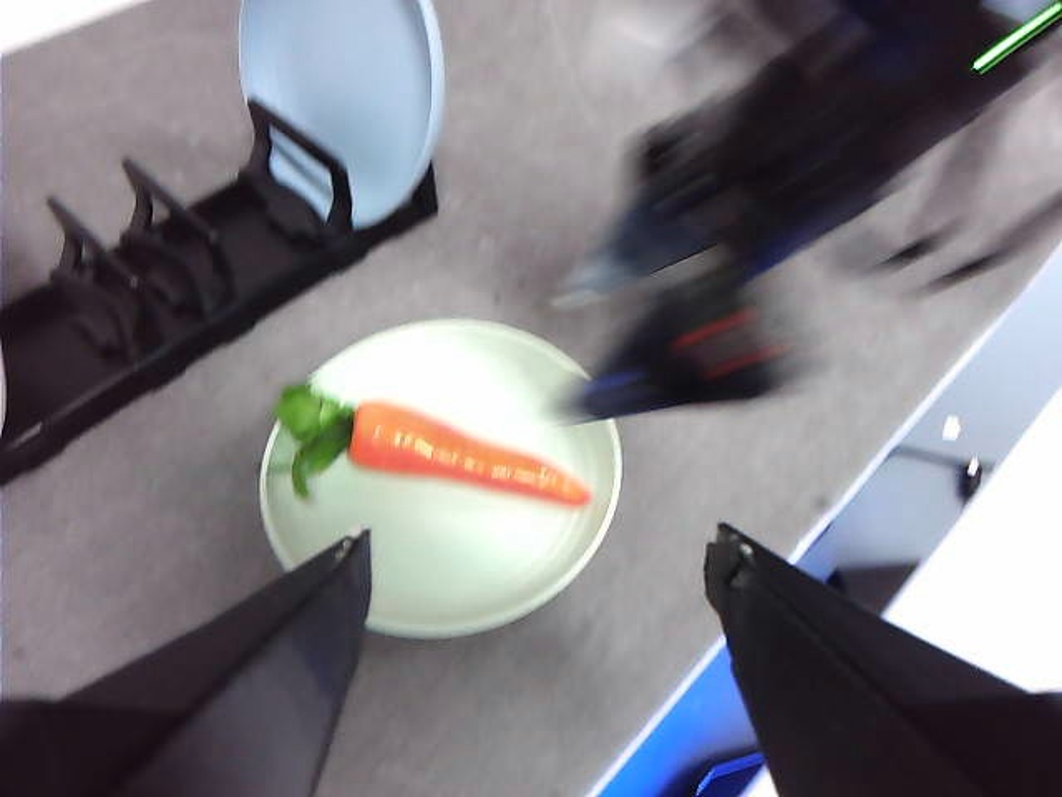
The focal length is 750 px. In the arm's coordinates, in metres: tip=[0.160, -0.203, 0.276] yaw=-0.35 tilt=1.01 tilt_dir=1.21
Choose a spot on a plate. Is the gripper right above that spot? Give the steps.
Plate: pixel (440, 557)
Spot straight below the gripper: below the image
Offset right in the image ≈ -0.053 m
Offset up in the image ≈ 0.123 m
Image right, in the arm's axes = (cos(yaw), sin(yaw)) = (cos(-0.35), sin(-0.35)) = (0.939, -0.343)
Image up, in the arm's axes = (-sin(yaw), cos(yaw)) = (0.343, 0.939)
Move = offset right × image right + offset up × image up = -0.053 × (0.939, -0.343) + 0.123 × (0.343, 0.939) = (-0.008, 0.134) m
Goal = tip + move = (0.160, -0.203) + (-0.008, 0.134) = (0.152, -0.069) m
Length of the move = √((-0.008)² + 0.134²) = 0.134 m
Lined up (within 0.02 m)? 0.134 ≥ 0.02, so no
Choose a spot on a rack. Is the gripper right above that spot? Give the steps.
Rack: pixel (168, 317)
Spot straight below the gripper: below the image
Offset right in the image ≈ -0.235 m
Offset up in the image ≈ 0.276 m
Image right, in the arm's axes = (cos(yaw), sin(yaw)) = (cos(-0.35), sin(-0.35)) = (0.939, -0.343)
Image up, in the arm's axes = (-sin(yaw), cos(yaw)) = (0.343, 0.939)
Move = offset right × image right + offset up × image up = -0.235 × (0.939, -0.343) + 0.276 × (0.343, 0.939) = (-0.126, 0.340) m
Goal = tip + move = (0.160, -0.203) + (-0.126, 0.340) = (0.034, 0.137) m
Length of the move = √((-0.126)² + 0.340²) = 0.363 m
Lined up (within 0.02 m)? 0.363 ≥ 0.02, so no
